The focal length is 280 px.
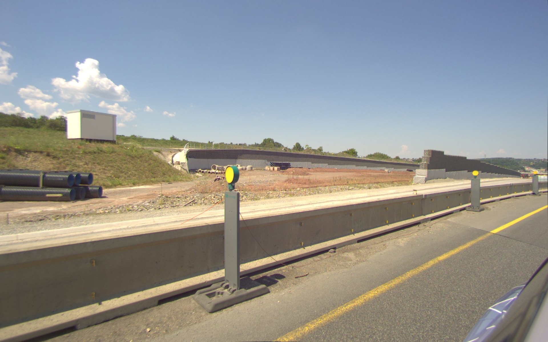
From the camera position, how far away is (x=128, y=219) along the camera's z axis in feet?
26.2

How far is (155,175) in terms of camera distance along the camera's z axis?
28690mm

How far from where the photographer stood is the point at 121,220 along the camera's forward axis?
790 centimetres

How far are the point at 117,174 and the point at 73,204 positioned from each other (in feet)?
37.9

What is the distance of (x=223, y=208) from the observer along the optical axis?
10.3 meters

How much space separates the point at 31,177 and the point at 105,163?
10.8 m

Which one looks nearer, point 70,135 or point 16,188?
point 16,188

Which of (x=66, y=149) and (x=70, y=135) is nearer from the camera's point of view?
(x=66, y=149)

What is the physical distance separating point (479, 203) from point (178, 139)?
6900 cm

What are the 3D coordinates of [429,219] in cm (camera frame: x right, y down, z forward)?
(459, 145, 815)

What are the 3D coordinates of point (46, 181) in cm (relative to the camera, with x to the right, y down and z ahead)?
(-1143, 68, 1448)

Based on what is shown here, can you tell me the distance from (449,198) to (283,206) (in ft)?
19.3

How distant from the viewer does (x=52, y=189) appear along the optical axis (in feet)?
47.4

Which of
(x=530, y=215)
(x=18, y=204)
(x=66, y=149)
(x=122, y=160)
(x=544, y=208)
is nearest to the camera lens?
(x=530, y=215)

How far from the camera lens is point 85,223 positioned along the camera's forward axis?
767cm

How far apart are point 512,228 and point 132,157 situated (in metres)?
29.6

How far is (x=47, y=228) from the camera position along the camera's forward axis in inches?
277

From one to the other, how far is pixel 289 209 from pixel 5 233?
25.5ft

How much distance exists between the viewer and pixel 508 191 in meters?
15.3

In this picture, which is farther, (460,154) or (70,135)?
(460,154)

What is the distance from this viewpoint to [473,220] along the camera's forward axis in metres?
8.43

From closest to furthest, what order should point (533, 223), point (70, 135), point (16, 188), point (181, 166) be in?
1. point (533, 223)
2. point (16, 188)
3. point (70, 135)
4. point (181, 166)

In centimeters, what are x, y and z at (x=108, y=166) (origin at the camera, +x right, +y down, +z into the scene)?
(-1420, -15, 2479)
